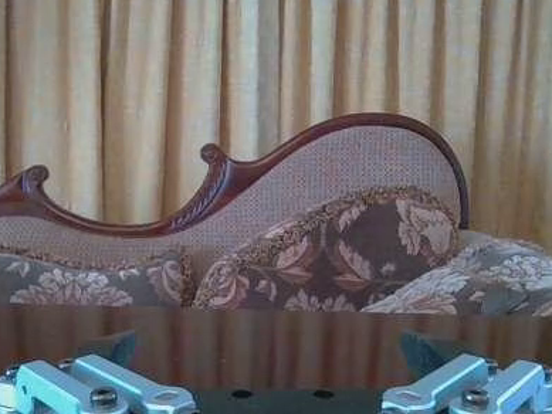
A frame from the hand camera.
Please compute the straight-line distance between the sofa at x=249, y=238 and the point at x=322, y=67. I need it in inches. approx 36.1 in
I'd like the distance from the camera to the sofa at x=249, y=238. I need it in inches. Roughly 66.2 in.
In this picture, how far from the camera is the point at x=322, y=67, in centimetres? Looks like 226.0 cm.
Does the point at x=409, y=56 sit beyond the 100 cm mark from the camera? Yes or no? Yes
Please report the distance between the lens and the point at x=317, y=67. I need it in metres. Looks like 2.262 m.
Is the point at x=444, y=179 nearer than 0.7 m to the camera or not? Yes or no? No
